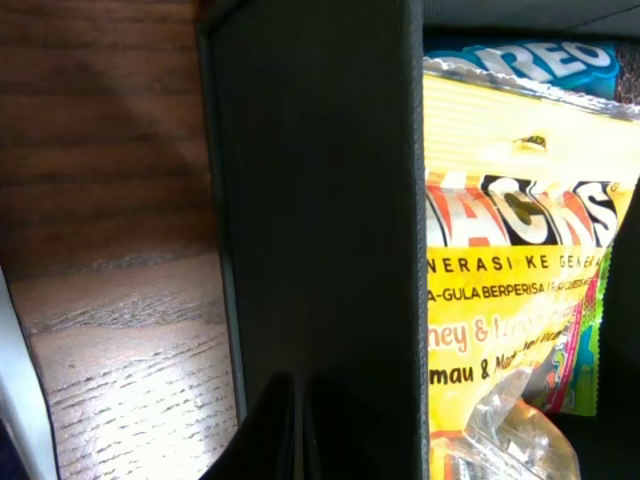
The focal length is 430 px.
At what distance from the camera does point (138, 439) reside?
127 mm

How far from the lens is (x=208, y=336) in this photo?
135mm

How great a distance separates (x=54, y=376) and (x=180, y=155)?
0.230 ft

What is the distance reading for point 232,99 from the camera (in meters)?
0.11

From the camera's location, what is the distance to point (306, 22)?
7.8 centimetres

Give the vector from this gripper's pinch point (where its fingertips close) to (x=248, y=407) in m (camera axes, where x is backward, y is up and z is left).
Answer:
(-0.042, -0.020, 0.017)

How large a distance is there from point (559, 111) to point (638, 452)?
5.68 inches

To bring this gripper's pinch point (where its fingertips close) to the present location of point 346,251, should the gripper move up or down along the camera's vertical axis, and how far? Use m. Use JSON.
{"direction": "up", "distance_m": 0.032}

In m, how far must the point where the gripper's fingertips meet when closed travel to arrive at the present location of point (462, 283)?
0.05

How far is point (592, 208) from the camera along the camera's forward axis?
0.14 metres

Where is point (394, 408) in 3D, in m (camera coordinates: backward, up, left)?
(-0.074, -0.029, -0.012)

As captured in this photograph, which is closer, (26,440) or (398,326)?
(398,326)

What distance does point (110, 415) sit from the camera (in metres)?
0.12

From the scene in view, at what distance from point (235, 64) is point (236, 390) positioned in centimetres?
10.0

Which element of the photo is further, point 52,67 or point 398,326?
point 52,67

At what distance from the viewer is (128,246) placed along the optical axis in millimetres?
119

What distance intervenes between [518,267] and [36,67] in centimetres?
13.4

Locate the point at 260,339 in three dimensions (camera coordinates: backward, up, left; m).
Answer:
(-0.119, -0.027, 0.017)

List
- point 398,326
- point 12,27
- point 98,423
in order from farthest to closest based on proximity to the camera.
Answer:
point 98,423 → point 12,27 → point 398,326

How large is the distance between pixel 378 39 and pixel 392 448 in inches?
2.65

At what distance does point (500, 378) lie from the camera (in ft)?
0.41

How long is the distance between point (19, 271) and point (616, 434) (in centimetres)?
23.1

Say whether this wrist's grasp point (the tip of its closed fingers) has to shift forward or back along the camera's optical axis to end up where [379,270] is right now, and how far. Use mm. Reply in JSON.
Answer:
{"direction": "back", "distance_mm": 23}

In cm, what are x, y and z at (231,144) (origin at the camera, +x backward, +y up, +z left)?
(-11.8, 2.6, 2.5)

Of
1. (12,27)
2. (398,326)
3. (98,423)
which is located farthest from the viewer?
(98,423)

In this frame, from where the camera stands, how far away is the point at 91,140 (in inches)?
4.35

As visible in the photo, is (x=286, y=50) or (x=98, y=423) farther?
(x=98, y=423)
